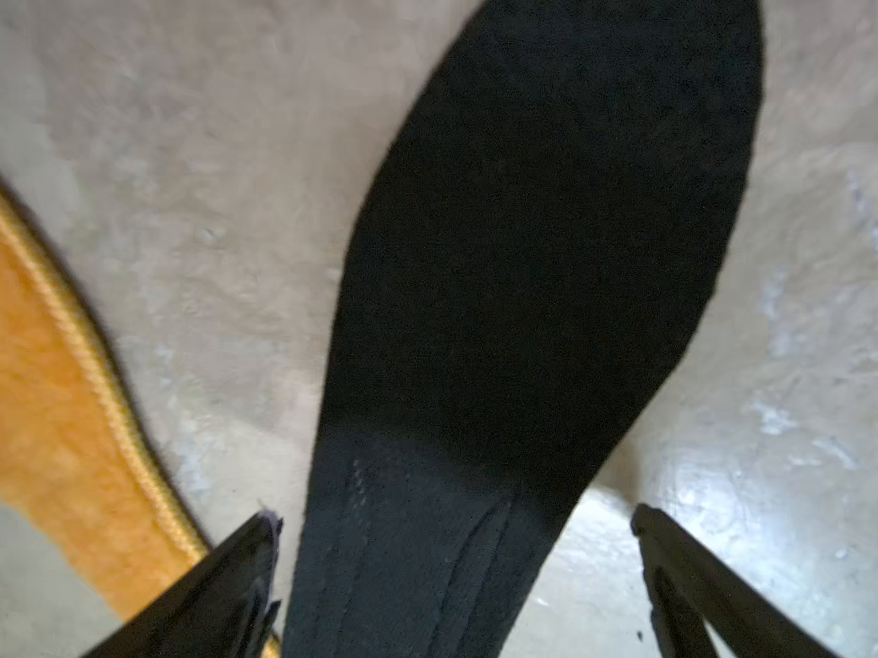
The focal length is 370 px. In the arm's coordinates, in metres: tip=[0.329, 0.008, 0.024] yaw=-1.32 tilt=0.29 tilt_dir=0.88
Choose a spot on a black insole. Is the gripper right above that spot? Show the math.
Black insole: at (546, 221)
Spot straight below the gripper: (468, 512)
Error right in the image ≈ 0.018 m
Error up in the image ≈ 0.073 m
Image right, in the arm's axes = (cos(yaw), sin(yaw)) = (cos(-1.32), sin(-1.32)) = (0.248, -0.969)
Image up, in the arm's axes = (-sin(yaw), cos(yaw)) = (0.969, 0.248)
Move = error right * image right + error up * image up = 0.018 * (0.248, -0.969) + 0.073 * (0.969, 0.248) = (0.075, 0.001) m
Goal = tip + move = (0.329, 0.008) + (0.075, 0.001) = (0.404, 0.009) m
Distance to move = sqrt(0.075^2 + 0.001^2) = 0.075 m
Lined up (within 0.02 m)? 0.075 >= 0.02, so no
